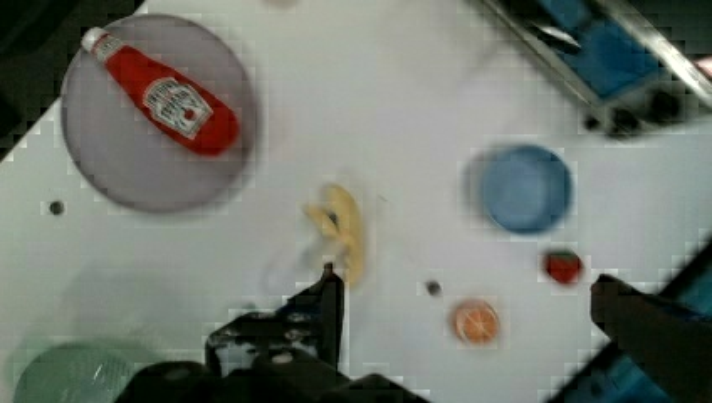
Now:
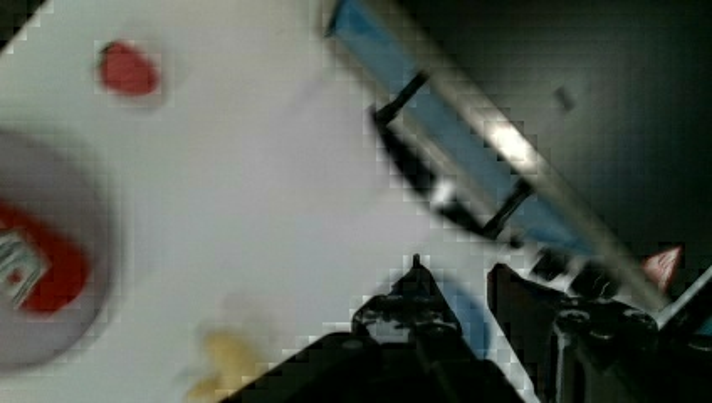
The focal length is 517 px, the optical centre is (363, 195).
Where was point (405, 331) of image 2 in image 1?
on the gripper
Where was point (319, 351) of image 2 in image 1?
on the gripper
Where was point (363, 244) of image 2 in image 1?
hidden
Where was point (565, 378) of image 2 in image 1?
on the gripper
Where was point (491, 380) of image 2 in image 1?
on the gripper
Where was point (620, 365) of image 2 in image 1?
on the gripper
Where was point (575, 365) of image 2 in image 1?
on the gripper
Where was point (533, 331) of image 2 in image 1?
on the gripper
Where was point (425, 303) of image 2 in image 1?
on the gripper
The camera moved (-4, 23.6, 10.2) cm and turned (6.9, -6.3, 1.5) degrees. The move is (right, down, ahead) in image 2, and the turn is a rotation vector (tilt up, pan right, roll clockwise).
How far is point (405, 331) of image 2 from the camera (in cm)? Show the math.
Match in image 1: it moves with the camera, so can't triangulate
Depth ≈ 11.6 cm
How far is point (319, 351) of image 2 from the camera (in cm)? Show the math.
Match in image 1: it moves with the camera, so can't triangulate
Depth ≈ 10.5 cm
